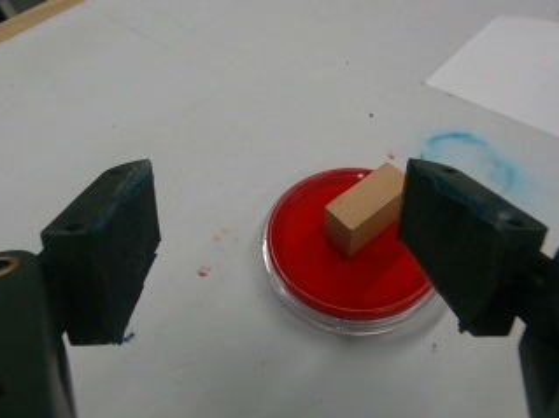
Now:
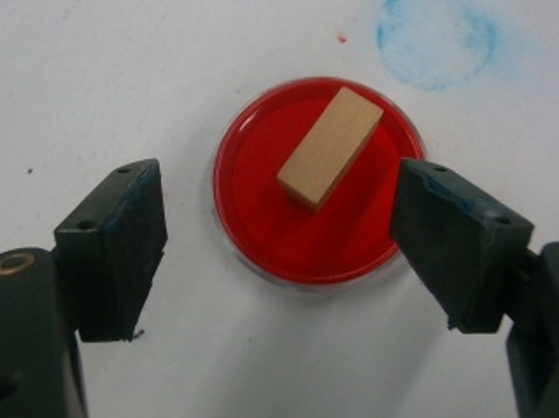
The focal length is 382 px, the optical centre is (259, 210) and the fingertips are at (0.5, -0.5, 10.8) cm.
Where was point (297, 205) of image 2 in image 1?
[334, 249]
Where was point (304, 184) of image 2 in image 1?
[344, 215]
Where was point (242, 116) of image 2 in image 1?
[303, 182]
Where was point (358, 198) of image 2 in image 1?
[388, 254]
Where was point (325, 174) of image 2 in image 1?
[362, 212]
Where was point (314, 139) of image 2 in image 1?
[358, 189]
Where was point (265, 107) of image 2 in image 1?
[322, 180]
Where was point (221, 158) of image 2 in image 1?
[279, 207]
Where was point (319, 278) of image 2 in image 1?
[347, 310]
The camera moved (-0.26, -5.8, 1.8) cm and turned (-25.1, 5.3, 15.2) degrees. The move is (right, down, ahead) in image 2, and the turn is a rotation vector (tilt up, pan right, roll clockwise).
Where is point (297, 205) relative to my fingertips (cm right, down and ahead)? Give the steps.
In image 1: (334, 249)
Lens distortion: small
With the camera's turn undone = (334, 249) rotated by (25.1, -5.3, -15.2) degrees = (286, 61)
Disparity in y = 61 - 205 = -144 px
Pixels from centre = 61 - 210 = -149 px
Depth = (focal length * move down - pixels from centre * move ahead) / disparity = (382 * (-5.8) - (-149) * 1.8) / (-144) = (-2215.6 - (-268.2)) / (-144) = -1947.4 / (-144) = 13.5 cm
Right of the camera = (x - centre x) * depth / focal length = (297 - 259) * 13.5 / 382 = 1.3 cm
Down from the camera = (y - centre y) * depth / focal length = (205 - 210) * 13.5 / 382 = -0.2 cm
Offset = (right, down, depth) - fingertips = (1.3, -0.2, 13.5) - (0.5, -0.5, 10.8) = (0.8, 0.3, 2.7) cm
Between the fingers? no
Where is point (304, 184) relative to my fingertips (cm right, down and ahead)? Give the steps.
In image 1: (344, 215)
Lens distortion: small
With the camera's turn undone = (344, 215) rotated by (25.1, -5.3, -15.2) degrees = (289, 20)
Disparity in y = 20 - 184 = -164 px
Pixels from centre = 20 - 210 = -190 px
Depth = (focal length * move down - pixels from centre * move ahead) / disparity = (382 * (-5.8) - (-190) * 1.8) / (-164) = (-2215.6 - (-342)) / (-164) = -1873.6 / (-164) = 11.4 cm
Right of the camera = (x - centre x) * depth / focal length = (304 - 259) * 11.4 / 382 = 1.3 cm
Down from the camera = (y - centre y) * depth / focal length = (184 - 210) * 11.4 / 382 = -0.8 cm
Offset = (right, down, depth) - fingertips = (1.3, -0.8, 11.4) - (0.5, -0.5, 10.8) = (0.8, -0.3, 0.6) cm
Between the fingers? maybe
